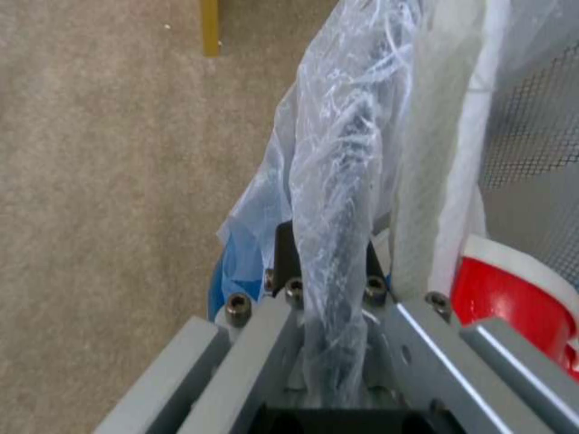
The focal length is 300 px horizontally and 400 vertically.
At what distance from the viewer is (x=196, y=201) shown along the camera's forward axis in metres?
0.404

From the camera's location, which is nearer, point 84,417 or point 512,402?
point 512,402

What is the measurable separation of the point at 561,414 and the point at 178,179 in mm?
412

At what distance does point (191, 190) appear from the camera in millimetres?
408

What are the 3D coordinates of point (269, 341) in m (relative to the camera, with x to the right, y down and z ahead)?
(-0.005, 0.025, 0.080)

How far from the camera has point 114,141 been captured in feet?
1.347

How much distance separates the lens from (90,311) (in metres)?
0.344

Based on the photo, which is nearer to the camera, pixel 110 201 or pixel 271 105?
pixel 110 201

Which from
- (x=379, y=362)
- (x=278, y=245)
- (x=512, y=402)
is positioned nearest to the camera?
(x=512, y=402)

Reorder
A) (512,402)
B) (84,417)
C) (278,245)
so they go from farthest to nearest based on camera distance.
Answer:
(84,417) → (278,245) → (512,402)

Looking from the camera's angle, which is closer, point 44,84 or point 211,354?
point 211,354

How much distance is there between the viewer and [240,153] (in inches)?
16.96

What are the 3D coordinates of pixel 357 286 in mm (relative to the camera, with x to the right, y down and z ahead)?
(24, 18, 101)

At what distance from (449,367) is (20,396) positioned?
41.8 centimetres

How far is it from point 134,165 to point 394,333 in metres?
0.407

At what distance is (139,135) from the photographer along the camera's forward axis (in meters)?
0.419

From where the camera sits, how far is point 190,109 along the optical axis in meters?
0.444

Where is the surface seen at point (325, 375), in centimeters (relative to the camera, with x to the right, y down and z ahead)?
(1.2, 3.9, 9.6)

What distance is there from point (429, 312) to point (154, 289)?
1.139 feet

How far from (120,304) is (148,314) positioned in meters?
0.033

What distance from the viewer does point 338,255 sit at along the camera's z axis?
100 millimetres

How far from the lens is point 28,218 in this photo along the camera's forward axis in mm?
363

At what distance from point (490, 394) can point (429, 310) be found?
2.5 cm
